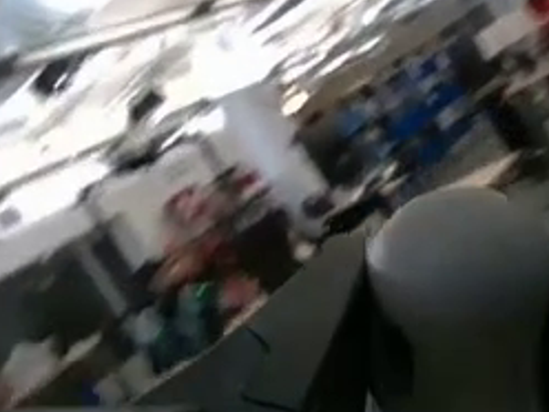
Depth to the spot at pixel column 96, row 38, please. Around 401.3 centimeters.
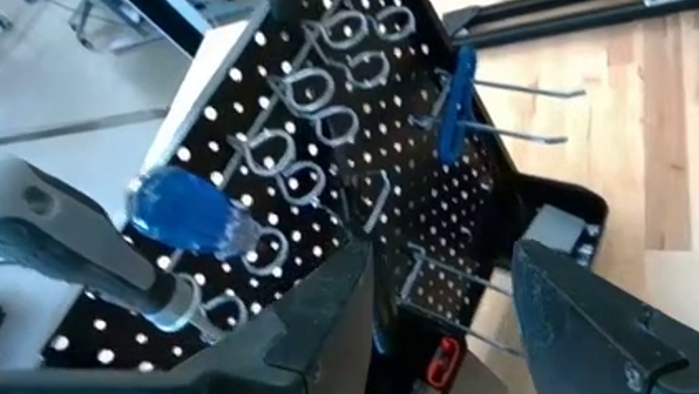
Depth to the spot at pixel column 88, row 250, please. Around 19.7 centimeters.
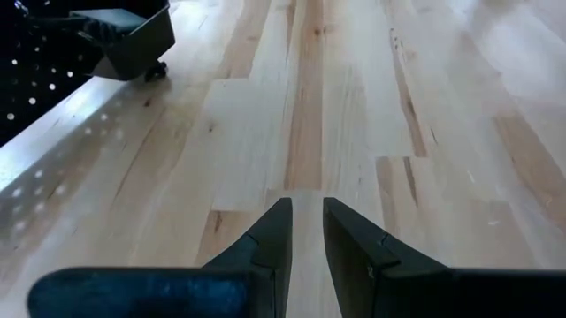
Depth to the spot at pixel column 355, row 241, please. Around 7.0 centimeters.
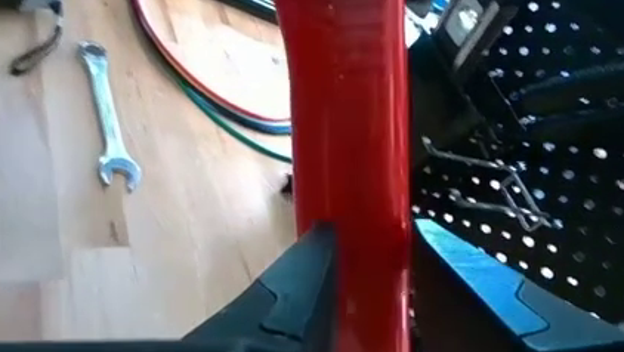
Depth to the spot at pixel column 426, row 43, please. Around 33.0 centimeters.
